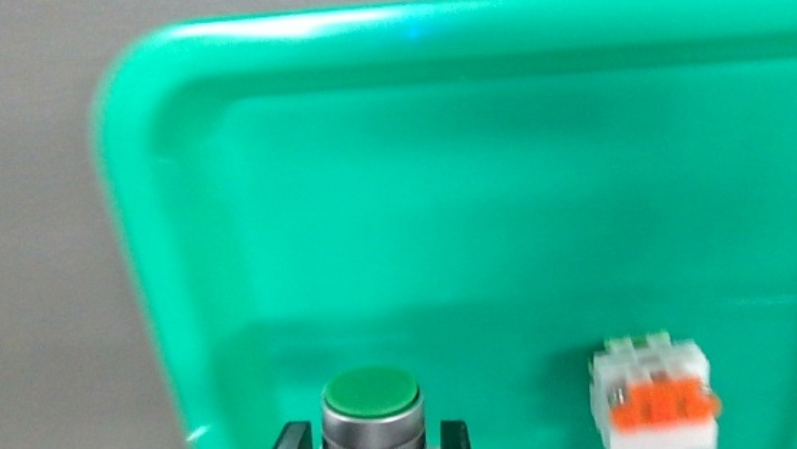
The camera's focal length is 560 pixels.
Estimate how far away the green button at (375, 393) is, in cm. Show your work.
Actual size: about 2.4 cm
Edge pixels: (324, 393), (417, 393)
Size in the image = 417 - 324 = 93 px
Depth = focal length * actual size / size in the image = 560 * 2.4 / 93 = 14.5 cm
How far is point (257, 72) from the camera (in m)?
0.154
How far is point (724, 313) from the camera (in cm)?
20.4
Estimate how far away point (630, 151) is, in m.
0.180
